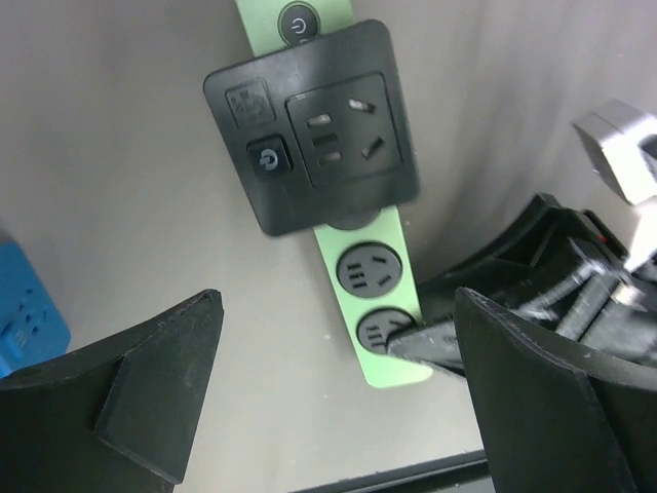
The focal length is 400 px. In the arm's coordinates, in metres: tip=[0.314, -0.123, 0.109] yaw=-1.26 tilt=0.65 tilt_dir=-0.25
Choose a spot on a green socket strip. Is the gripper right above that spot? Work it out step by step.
Green socket strip: pixel (384, 372)
Going straight down, the gripper lands at: (277, 230)
Error right in the image: about 0.056 m
Error up in the image: about -0.093 m
Image right, in the arm's axes = (cos(yaw), sin(yaw)) = (cos(-1.26), sin(-1.26)) = (0.306, -0.952)
Image up, in the arm's axes = (-sin(yaw), cos(yaw)) = (0.952, 0.306)
Move = error right * image right + error up * image up = 0.056 * (0.306, -0.952) + (-0.093) * (0.952, 0.306) = (-0.071, -0.082) m
New position = tip + move = (0.314, -0.123) + (-0.071, -0.082) = (0.243, -0.205) m
Distance to move = sqrt((-0.071)^2 + (-0.082)^2) = 0.108 m
Lined up (within 0.02 m)? 0.108 >= 0.02, so no
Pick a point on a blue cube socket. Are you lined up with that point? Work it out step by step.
Blue cube socket: pixel (35, 336)
Going straight down, the gripper lands at: (277, 230)
Error right in the image: about -0.120 m
Error up in the image: about -0.028 m
Image right, in the arm's axes = (cos(yaw), sin(yaw)) = (cos(-1.26), sin(-1.26)) = (0.306, -0.952)
Image up, in the arm's axes = (-sin(yaw), cos(yaw)) = (0.952, 0.306)
Move = error right * image right + error up * image up = -0.120 * (0.306, -0.952) + (-0.028) * (0.952, 0.306) = (-0.063, 0.106) m
New position = tip + move = (0.314, -0.123) + (-0.063, 0.106) = (0.251, -0.017) m
Distance to move = sqrt((-0.063)^2 + 0.106^2) = 0.123 m
Lined up (within 0.02 m)? 0.123 >= 0.02, so no
